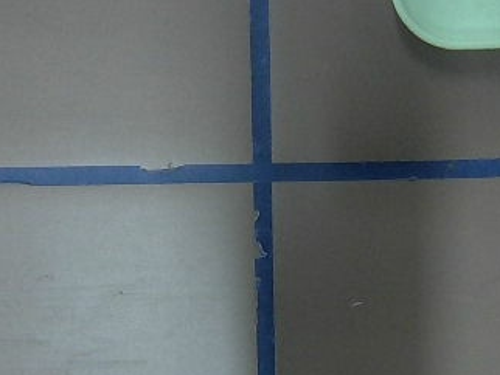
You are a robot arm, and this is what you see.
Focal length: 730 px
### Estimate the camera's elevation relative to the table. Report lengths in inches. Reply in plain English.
It's 15 inches up.

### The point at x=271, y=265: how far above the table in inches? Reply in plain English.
It's 0 inches up.

